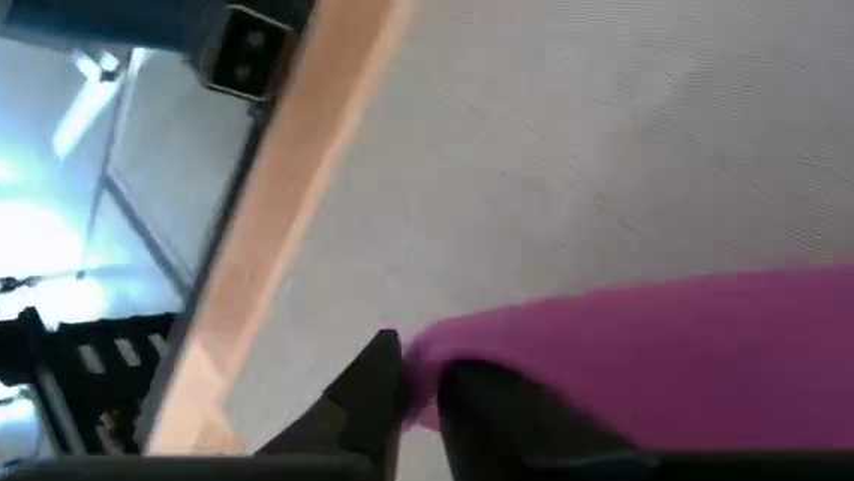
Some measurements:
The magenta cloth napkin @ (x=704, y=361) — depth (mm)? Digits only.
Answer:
109
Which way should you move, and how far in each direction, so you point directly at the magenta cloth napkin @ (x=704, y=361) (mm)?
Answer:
right 64 / down 2
